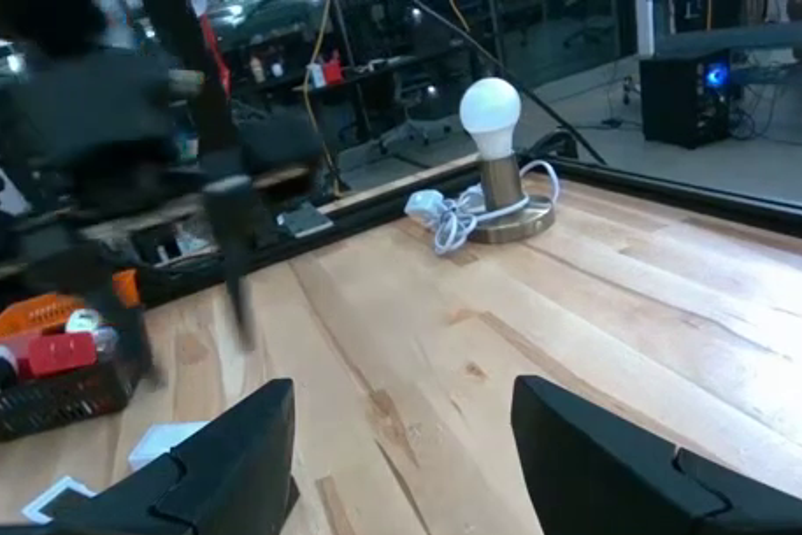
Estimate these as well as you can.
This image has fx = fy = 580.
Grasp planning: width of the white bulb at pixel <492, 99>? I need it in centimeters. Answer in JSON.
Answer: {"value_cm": 5.8}
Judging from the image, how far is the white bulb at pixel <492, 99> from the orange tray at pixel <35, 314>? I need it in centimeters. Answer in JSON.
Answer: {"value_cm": 53.7}
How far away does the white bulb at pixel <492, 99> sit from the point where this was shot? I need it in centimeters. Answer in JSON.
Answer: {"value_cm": 57.5}
